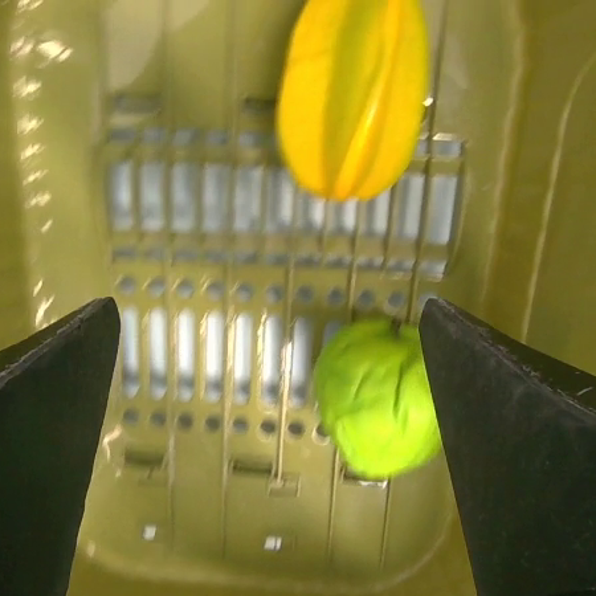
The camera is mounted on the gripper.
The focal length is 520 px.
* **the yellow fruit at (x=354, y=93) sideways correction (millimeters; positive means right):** +35
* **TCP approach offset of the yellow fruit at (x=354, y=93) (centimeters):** 11
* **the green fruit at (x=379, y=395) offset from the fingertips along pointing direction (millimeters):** 34
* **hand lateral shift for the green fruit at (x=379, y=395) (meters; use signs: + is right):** +0.05
